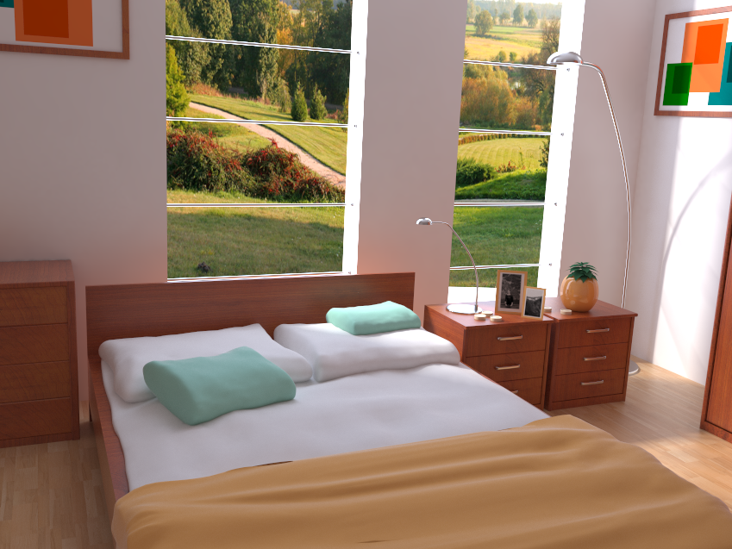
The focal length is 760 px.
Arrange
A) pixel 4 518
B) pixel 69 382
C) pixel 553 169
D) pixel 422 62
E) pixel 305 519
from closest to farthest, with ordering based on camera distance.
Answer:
pixel 305 519 < pixel 4 518 < pixel 69 382 < pixel 422 62 < pixel 553 169

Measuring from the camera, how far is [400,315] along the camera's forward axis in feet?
10.4

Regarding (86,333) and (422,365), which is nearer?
(422,365)

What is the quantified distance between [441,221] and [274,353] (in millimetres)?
1331

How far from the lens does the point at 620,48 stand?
4015mm

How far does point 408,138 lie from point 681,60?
1.50 metres

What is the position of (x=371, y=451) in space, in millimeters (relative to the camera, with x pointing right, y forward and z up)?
(14, 2137, -493)

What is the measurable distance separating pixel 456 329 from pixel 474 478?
48.8 inches

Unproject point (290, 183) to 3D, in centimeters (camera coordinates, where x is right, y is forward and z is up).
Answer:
(-56, 562, 67)

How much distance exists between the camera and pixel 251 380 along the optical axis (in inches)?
98.3

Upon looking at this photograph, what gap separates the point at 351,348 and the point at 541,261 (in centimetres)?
179

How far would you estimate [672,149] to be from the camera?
3.98 metres

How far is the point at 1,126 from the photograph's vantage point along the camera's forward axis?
2974mm

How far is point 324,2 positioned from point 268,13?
0.41m

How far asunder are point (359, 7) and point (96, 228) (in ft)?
5.08

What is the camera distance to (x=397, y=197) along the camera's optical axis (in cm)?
369

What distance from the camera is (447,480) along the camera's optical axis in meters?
2.00

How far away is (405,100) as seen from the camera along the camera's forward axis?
3.60 metres

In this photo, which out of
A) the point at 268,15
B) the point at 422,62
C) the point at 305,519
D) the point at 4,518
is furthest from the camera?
the point at 268,15

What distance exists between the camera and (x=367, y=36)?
3.47m

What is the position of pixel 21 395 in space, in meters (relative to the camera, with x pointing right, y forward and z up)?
(-1.26, 2.82, -0.44)

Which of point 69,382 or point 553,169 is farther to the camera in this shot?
point 553,169
